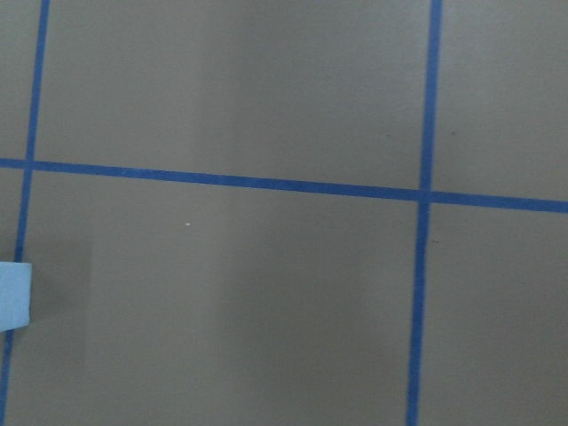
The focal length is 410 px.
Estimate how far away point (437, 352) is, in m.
0.35
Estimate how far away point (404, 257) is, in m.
0.36
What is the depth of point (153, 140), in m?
0.42
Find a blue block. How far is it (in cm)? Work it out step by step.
Location: (14, 274)
Opposite edges: (15, 263), (15, 327)
Span in pixels = 327 - 263 = 64 px
Physical span: about 6.8 cm
Distance from the camera = focal length * physical span / span in pixels = 410 * 6.8 / 64 = 43.6 cm
